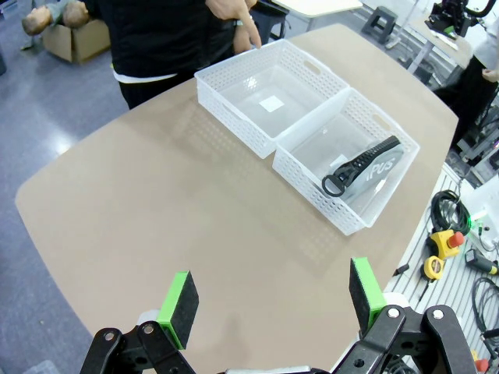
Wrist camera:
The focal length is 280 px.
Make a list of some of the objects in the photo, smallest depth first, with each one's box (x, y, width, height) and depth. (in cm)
1. yellow tape measure: [423, 256, 21, 24], 61.5 cm
2. white plastic basket: [195, 40, 153, 118], 62.5 cm
3. white plastic basket: [273, 88, 146, 147], 63.9 cm
4. black coiled cable: [430, 190, 40, 46], 74.5 cm
5. mannequin head: [62, 1, 28, 27], 144.0 cm
6. cardboard box: [42, 19, 69, 44], 165.3 cm
7. gray step stool: [362, 6, 36, 38], 269.7 cm

